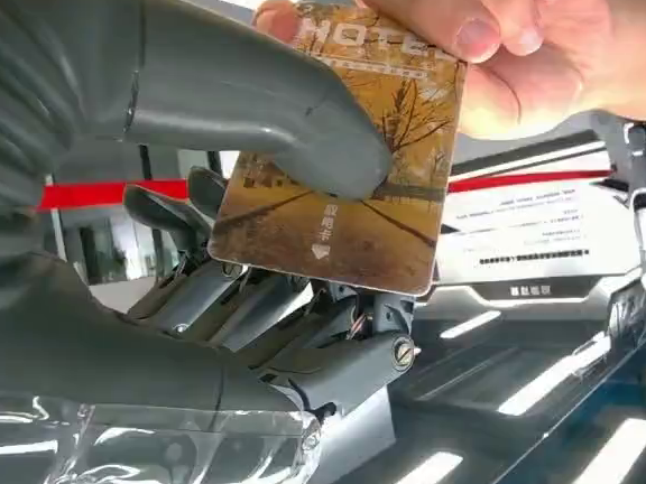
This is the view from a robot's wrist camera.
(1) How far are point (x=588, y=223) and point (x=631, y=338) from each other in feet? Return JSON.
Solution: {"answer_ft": 7.6}
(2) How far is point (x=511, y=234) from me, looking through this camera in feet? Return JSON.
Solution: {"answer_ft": 23.1}
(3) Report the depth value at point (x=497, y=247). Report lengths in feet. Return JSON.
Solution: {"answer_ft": 23.5}
